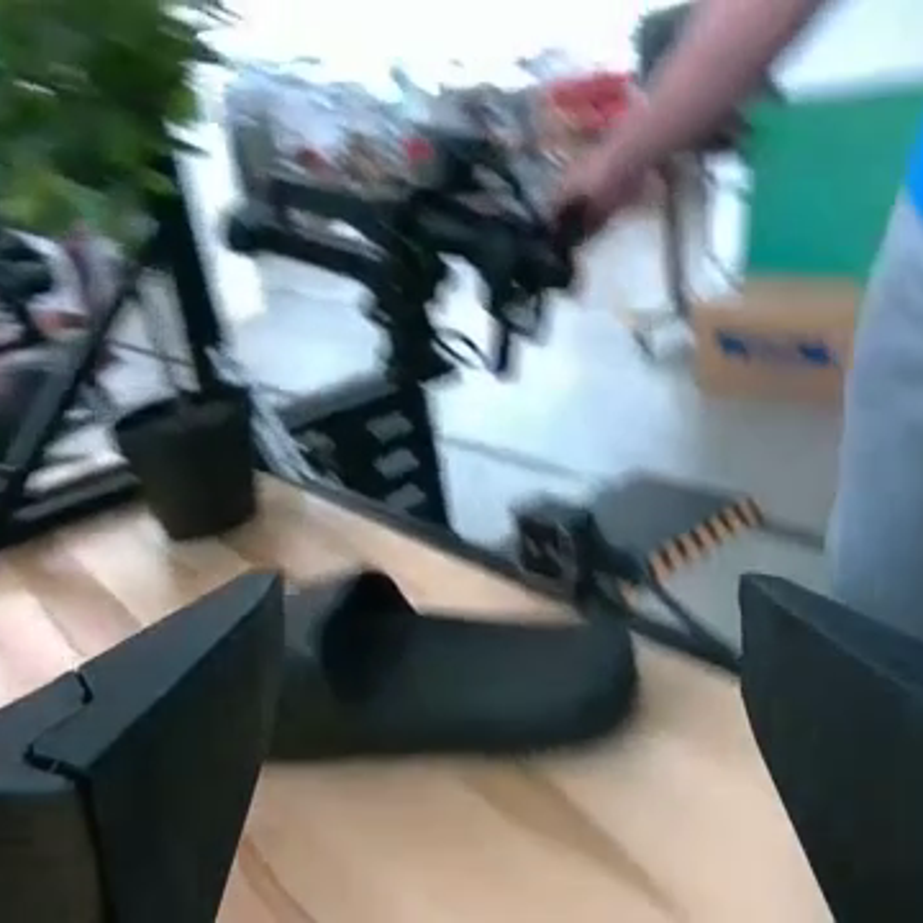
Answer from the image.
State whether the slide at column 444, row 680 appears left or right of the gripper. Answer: left
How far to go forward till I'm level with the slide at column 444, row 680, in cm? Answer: 23.9
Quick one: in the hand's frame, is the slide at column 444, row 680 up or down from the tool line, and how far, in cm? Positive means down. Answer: 17.3
